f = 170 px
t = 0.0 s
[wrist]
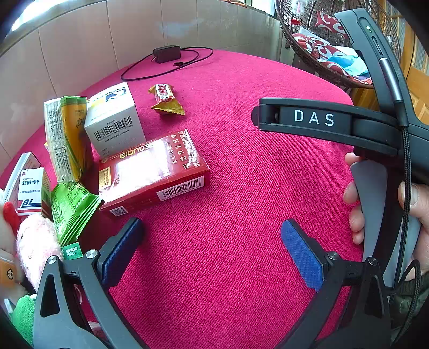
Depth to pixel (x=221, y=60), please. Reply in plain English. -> About 0.340 meters.
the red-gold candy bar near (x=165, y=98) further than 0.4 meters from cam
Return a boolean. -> False
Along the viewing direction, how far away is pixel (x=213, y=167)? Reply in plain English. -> Looks like 0.143 meters.
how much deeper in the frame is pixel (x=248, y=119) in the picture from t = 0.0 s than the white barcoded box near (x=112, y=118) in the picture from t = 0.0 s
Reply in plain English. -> 0.069 meters.
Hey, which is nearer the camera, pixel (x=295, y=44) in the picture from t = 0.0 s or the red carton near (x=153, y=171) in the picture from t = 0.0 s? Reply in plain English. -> That would be the red carton near (x=153, y=171) in the picture from t = 0.0 s.
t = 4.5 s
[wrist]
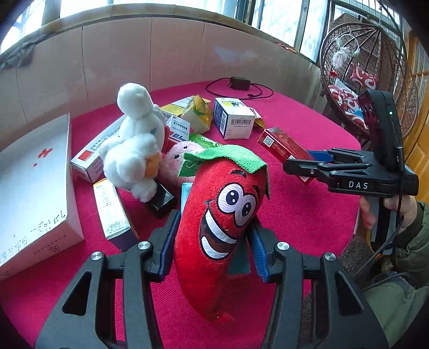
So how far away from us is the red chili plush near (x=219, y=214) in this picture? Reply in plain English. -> About 0.079 meters.
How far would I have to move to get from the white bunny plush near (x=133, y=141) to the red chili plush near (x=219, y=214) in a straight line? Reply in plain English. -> Best guess: 0.100 meters.
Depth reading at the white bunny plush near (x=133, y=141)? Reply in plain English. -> Approximately 0.130 meters.
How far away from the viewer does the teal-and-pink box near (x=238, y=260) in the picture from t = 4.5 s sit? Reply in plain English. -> About 0.101 meters from the camera.
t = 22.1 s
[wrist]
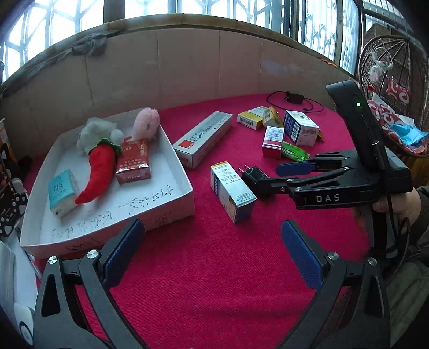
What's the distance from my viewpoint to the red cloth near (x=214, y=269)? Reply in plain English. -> 0.147 meters, roughly.
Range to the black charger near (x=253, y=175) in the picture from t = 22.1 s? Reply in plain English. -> Looks like 0.206 meters.
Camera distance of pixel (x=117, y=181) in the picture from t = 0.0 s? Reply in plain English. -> 0.107 meters from the camera.
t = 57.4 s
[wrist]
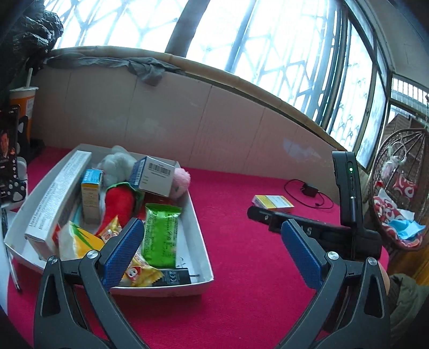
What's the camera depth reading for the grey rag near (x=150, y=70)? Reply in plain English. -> 0.317 meters, roughly.
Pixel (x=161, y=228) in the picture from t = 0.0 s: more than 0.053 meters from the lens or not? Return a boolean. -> True
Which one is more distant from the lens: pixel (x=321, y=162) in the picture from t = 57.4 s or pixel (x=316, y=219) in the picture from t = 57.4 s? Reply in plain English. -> Pixel (x=321, y=162) in the picture from t = 57.4 s.
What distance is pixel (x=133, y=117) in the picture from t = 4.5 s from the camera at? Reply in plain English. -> Approximately 0.134 meters.
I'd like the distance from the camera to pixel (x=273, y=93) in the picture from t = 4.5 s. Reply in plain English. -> I'd estimate 0.575 meters.
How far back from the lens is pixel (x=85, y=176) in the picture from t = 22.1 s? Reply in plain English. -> Close to 0.228 meters.
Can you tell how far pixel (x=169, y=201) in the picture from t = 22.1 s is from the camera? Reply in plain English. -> About 0.157 meters.
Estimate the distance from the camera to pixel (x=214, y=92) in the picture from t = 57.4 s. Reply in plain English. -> I'd say 0.417 meters.
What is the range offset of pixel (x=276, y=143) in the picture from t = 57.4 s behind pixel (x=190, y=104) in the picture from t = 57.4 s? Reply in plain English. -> Pixel (x=276, y=143) in the picture from t = 57.4 s sits 0.174 meters further back.
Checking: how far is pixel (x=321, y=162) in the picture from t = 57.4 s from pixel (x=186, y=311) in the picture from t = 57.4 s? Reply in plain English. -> Somewhere around 0.931 meters.
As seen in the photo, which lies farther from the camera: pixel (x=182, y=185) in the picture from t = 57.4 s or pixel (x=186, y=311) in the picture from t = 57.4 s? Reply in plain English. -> Pixel (x=182, y=185) in the picture from t = 57.4 s is farther.
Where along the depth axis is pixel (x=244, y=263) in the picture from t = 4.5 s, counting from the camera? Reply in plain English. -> 0.101 meters or so.
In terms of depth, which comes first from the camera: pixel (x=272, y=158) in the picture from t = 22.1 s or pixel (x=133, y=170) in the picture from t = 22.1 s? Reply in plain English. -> It looks like pixel (x=133, y=170) in the picture from t = 22.1 s is nearer.
